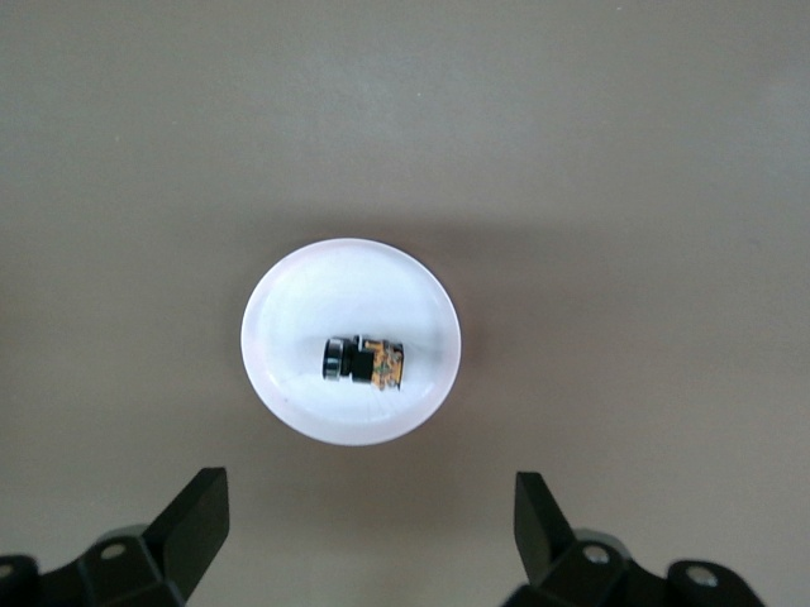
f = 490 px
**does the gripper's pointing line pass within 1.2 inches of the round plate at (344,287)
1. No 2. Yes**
1. No

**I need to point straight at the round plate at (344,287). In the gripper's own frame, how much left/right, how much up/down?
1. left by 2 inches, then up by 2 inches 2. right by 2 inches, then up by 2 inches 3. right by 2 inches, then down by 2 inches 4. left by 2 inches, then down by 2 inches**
1. left by 2 inches, then up by 2 inches

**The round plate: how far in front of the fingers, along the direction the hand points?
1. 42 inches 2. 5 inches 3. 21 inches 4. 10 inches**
4. 10 inches

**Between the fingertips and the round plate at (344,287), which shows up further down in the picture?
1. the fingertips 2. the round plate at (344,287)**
1. the fingertips

